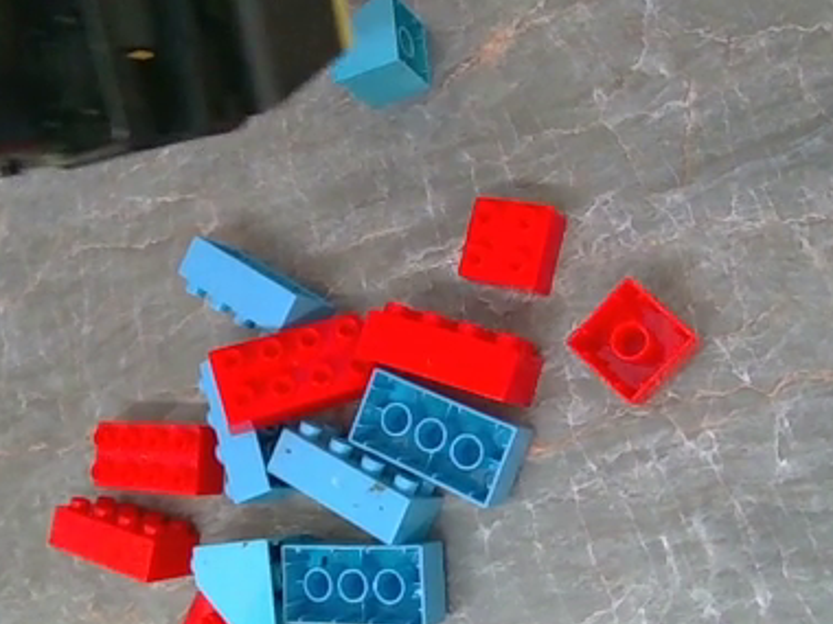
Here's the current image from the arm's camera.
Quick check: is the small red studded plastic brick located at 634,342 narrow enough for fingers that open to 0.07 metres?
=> Yes.
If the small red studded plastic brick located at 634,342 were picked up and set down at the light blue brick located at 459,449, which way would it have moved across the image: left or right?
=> Left.
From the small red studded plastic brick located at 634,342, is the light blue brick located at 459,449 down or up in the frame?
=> Down.
